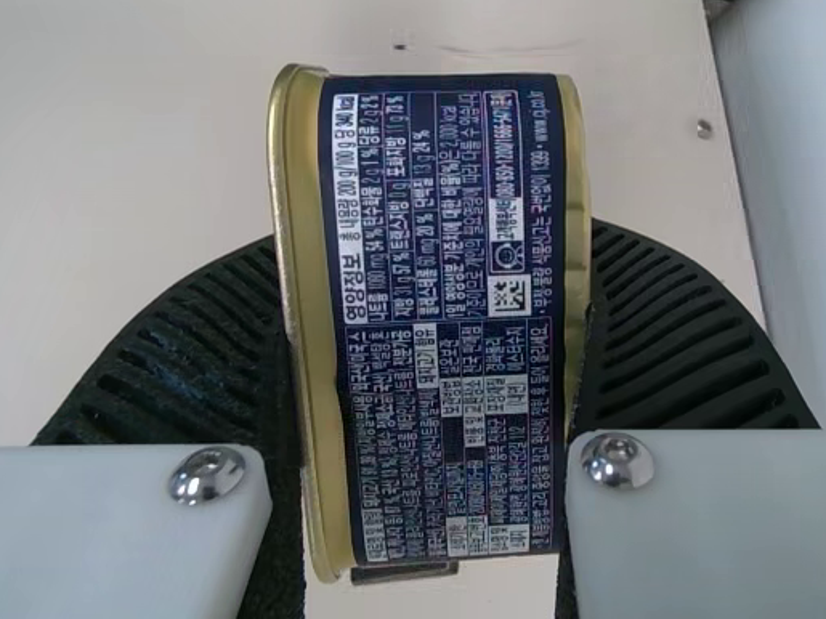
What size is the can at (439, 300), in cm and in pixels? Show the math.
Real size: about 7.6 cm
Opposite edges: (419, 76), (463, 558)
Size in pixels = sqrt((463 - 419)^2 + (558 - 76)^2) = 484 px
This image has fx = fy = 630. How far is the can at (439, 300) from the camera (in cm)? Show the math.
Distance from the camera = focal length * real size / size in pixels = 630 * 7.6 / 484 = 9.9 cm
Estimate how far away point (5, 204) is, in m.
0.31
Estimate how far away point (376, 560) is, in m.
0.10
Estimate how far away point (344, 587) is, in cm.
29.0
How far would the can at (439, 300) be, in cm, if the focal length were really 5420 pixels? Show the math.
Distance from the camera = focal length * real size / size in pixels = 5420 * 7.6 / 484 = 85.1 cm
